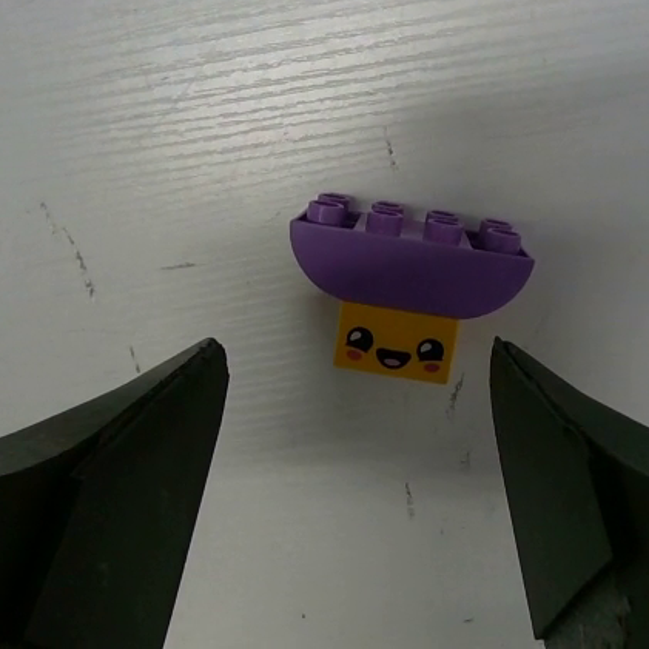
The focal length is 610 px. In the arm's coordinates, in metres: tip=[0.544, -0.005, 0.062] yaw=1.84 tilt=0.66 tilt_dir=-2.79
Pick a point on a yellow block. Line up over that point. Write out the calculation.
Yellow block: at (401, 344)
Going straight down, the gripper lands at: (364, 333)
Error right in the image ≈ 0.010 m
Error up in the image ≈ -0.003 m
Image right, in the arm's axes = (cos(yaw), sin(yaw)) = (cos(1.84), sin(1.84)) = (-0.266, 0.964)
Image up, in the arm's axes = (-sin(yaw), cos(yaw)) = (-0.964, -0.266)
Move = error right × image right + error up × image up = 0.010 × (-0.266, 0.964) + (-0.003) × (-0.964, -0.266) = (0.000, 0.010) m
Goal = tip + move = (0.544, -0.005) + (0.000, 0.010) = (0.544, 0.005) m
Length of the move = √(0.000² + 0.010²) = 0.010 m
Lined up before moving (within 0.02 m)? 0.010 < 0.02, so yes
